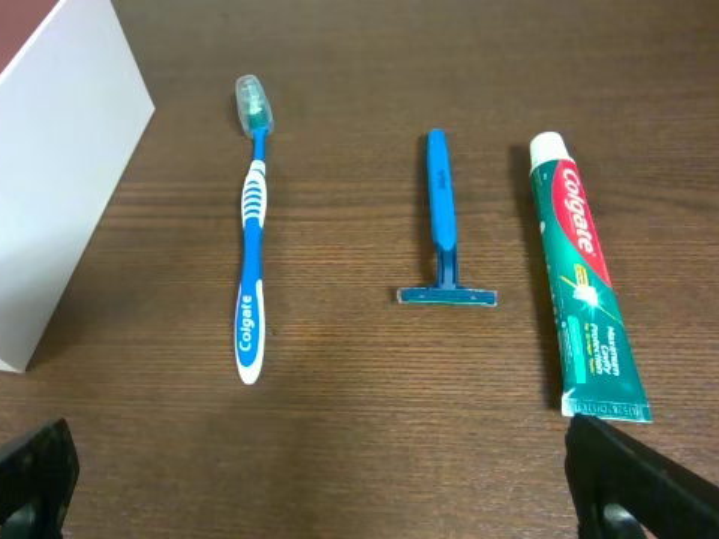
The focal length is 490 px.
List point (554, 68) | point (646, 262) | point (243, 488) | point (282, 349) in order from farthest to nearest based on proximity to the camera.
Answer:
point (554, 68)
point (646, 262)
point (282, 349)
point (243, 488)

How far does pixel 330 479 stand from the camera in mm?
186

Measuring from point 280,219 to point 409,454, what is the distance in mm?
134

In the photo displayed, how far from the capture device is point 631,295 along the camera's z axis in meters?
0.232

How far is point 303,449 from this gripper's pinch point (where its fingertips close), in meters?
0.105

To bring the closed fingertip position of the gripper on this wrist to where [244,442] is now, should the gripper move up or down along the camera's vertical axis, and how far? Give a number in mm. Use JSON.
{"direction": "down", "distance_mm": 36}

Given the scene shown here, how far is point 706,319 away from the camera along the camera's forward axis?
225 mm

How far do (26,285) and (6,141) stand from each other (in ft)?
0.208

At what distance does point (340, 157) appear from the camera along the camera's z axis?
285 mm

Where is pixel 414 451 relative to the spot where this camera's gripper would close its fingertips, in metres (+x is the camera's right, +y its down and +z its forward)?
(0.031, 0.036, 0.098)

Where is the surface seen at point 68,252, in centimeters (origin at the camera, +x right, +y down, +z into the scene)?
(-14.9, -0.9, 23.3)

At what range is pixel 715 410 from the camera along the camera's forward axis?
203 mm

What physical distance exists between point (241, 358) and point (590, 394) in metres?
0.140

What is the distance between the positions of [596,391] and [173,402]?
0.563 feet

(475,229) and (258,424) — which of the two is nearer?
(258,424)

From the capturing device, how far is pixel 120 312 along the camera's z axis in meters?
0.227

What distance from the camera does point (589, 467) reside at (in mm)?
92

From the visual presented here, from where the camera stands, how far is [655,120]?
29.9 centimetres

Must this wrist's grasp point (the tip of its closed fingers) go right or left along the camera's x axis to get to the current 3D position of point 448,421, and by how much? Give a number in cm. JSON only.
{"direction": "right", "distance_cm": 4.5}

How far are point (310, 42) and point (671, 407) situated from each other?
12.24 inches

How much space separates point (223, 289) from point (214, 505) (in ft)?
0.319

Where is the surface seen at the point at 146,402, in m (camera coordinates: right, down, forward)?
(-0.093, 0.058, 0.202)

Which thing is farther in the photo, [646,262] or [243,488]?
[646,262]

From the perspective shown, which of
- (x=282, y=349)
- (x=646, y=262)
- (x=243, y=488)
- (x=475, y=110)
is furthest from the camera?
(x=475, y=110)

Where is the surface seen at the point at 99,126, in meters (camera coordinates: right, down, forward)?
(-0.141, -0.078, 0.250)

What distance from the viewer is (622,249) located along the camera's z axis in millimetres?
247

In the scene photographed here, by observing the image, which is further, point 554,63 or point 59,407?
point 554,63
